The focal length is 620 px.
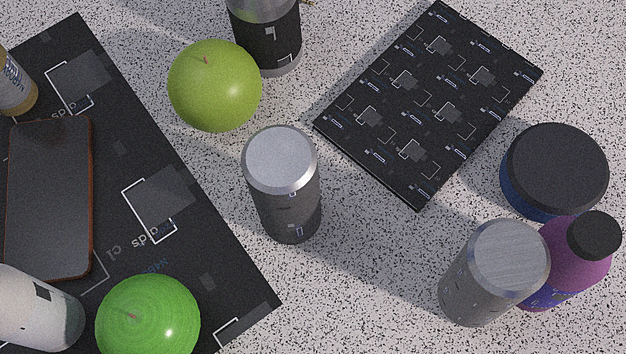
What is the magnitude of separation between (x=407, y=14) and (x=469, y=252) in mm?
309

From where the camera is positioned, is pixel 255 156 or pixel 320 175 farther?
pixel 320 175

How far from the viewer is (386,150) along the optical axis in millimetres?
558

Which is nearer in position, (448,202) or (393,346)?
(393,346)

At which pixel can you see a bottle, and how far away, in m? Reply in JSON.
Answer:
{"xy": [575, 257], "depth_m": 0.402}

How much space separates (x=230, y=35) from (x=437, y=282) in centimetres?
31.3

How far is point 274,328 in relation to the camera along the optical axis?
51.4cm

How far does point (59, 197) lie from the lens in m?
0.555

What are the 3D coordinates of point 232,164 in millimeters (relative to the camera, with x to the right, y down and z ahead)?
(-74, -11, 570)

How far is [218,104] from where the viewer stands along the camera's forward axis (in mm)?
521

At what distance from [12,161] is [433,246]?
0.387 meters

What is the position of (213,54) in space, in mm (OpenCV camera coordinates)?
(-84, -104, 525)

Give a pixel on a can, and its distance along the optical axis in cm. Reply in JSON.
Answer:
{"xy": [283, 182], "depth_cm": 41.7}

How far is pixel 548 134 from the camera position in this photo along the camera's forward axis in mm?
531

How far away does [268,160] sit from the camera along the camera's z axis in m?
0.424

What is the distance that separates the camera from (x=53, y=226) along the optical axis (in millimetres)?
545

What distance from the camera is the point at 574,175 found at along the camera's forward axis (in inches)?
20.35

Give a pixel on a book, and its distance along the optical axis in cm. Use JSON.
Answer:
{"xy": [427, 103], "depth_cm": 57.4}

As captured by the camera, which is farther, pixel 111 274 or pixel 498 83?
pixel 498 83

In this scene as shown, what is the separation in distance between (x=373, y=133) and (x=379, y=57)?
0.081 metres
